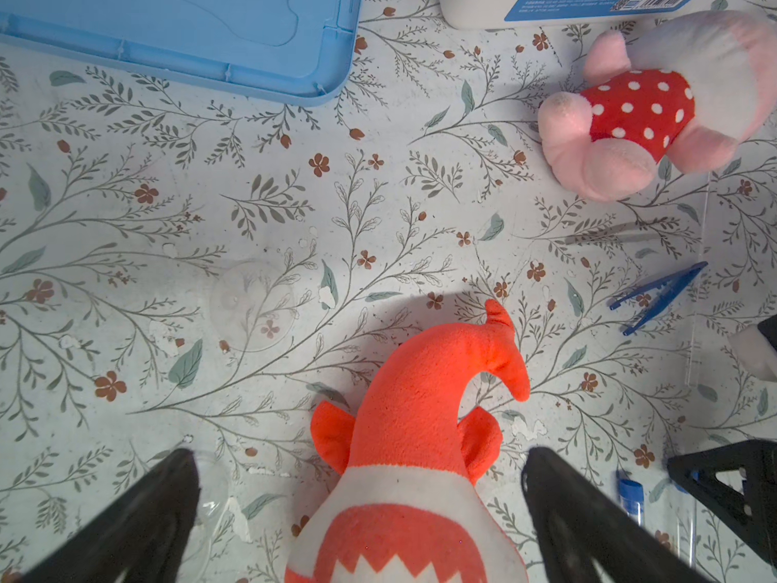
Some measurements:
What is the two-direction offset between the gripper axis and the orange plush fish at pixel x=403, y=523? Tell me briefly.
Move 2.0cm right and 9.6cm down.

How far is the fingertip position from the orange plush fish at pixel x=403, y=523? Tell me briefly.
The orange plush fish at pixel x=403, y=523 is 10.6cm away.

